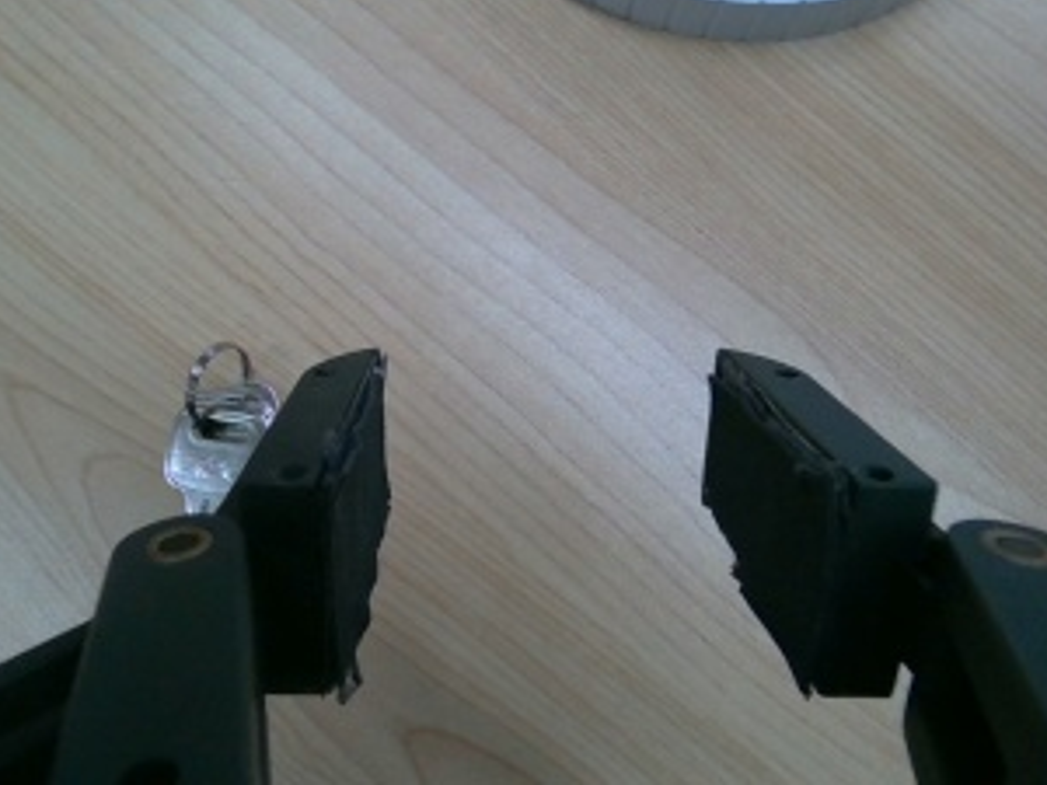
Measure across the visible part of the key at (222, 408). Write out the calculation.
True span ≈ 3.3 cm
Edges: (175, 487), (249, 365)
Span in pixels = √((249 − 175)² + (487 − 365)²) = 143 px
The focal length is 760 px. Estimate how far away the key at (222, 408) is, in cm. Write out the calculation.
Distance = focal length × true span ÷ span in pixels = 760 × 3.3 ÷ 143 = 17.5 cm
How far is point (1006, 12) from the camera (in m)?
0.199
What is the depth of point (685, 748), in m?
0.172
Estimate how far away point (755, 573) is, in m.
0.089
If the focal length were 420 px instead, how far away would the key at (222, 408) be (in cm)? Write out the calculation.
Distance = focal length × true span ÷ span in pixels = 420 × 3.3 ÷ 143 = 9.7 cm
